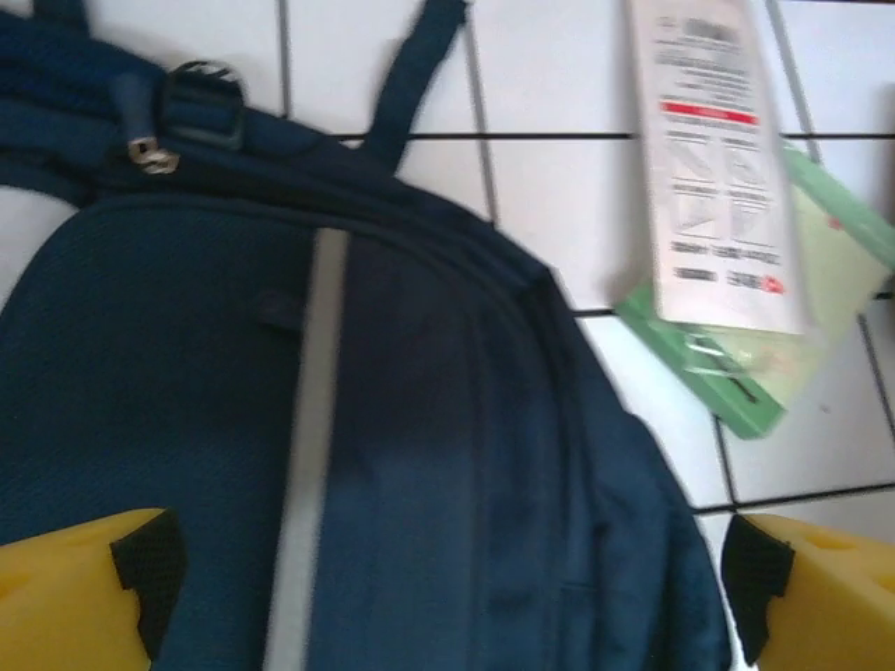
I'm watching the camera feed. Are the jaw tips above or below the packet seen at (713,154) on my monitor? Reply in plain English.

The jaw tips appear below the packet seen at (713,154) in the photo.

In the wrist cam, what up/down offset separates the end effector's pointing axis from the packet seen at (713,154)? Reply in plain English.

You need 1.2 in up.

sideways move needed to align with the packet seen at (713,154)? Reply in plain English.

Probably 5.4 in right.

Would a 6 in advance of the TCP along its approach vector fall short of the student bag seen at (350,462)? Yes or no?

No.

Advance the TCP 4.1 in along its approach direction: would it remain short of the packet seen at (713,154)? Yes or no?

Yes.

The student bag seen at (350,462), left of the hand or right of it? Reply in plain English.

I'd say left.

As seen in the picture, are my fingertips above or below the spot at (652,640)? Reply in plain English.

In the picture, the fingertips are above the spot at (652,640).

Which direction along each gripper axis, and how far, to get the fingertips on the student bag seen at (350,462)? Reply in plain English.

It's 1.2 in left, 1.3 in down and 2.4 in forward.

